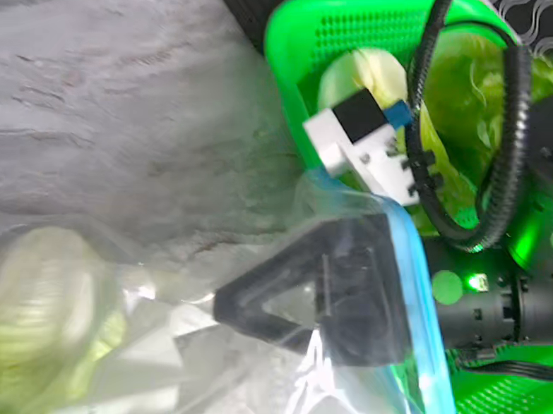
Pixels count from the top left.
I'm trying to figure out if pixel (505, 250) or pixel (161, 182) is closer to the camera. Which?
A: pixel (505, 250)
B: pixel (161, 182)
A
What's the camera depth reading for pixel (515, 410)?
A: 320 mm
B: 152 mm
A
Determine whether pixel (145, 256) is located at a distance greater than 690 mm from the camera.
A: No
B: Yes
A
What is the direct line distance between pixel (161, 182) and pixel (162, 77)?
A: 58 mm
B: 105 mm
B
depth of pixel (326, 127)
A: 182 mm
B: 278 mm
B
How far into the scene is pixel (132, 131), counting from the camera?
A: 438 mm
B: 151 mm
C: 257 mm
A
Tell me if pixel (162, 77) is nearer to the camera than 260 mm.
A: Yes
B: No
B
need distance pixel (515, 410) to pixel (132, 131)
A: 1287 mm
B: 373 mm
C: 201 mm
D: 693 mm
B
